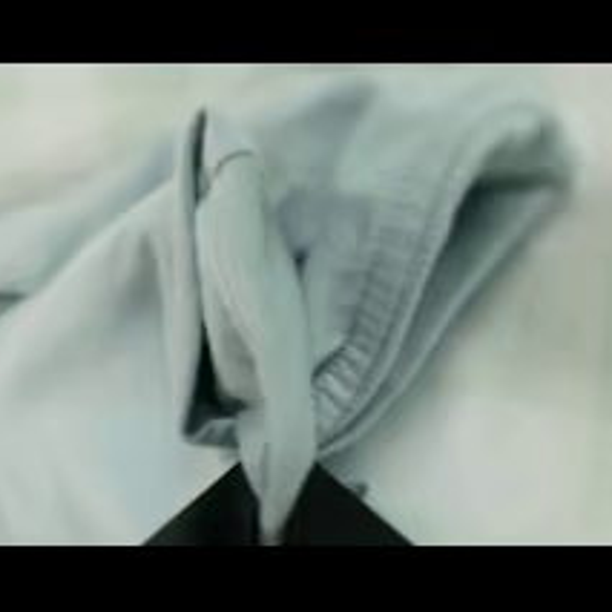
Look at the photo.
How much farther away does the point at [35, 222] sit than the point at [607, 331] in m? Relative to the point at [607, 331], the point at [35, 222] is further back by 0.081 meters.
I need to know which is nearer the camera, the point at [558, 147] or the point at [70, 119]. Of the point at [558, 147] and the point at [70, 119], the one in front from the camera's view is the point at [558, 147].
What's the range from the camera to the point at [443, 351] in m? Looking through the camera, the point at [443, 351] is about 0.183 meters away.
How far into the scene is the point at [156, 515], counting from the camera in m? The photo places the point at [156, 515] at a depth of 0.235 meters.
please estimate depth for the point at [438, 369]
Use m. The depth of the point at [438, 369] is 0.184 meters.
